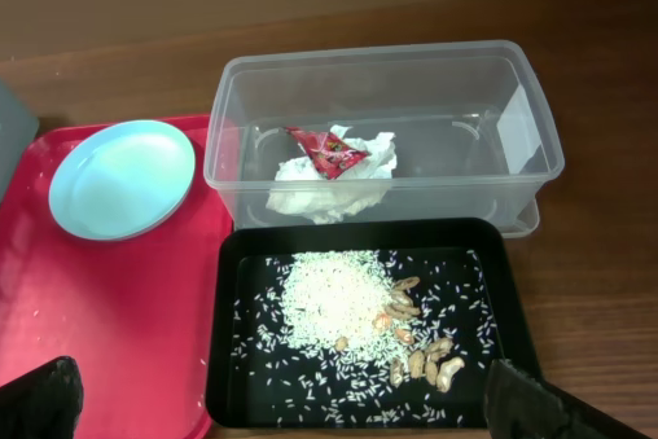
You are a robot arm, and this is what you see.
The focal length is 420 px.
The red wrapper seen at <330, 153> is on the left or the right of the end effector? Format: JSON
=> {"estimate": "right"}
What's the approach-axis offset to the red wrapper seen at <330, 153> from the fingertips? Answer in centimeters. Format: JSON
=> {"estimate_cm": 37.1}
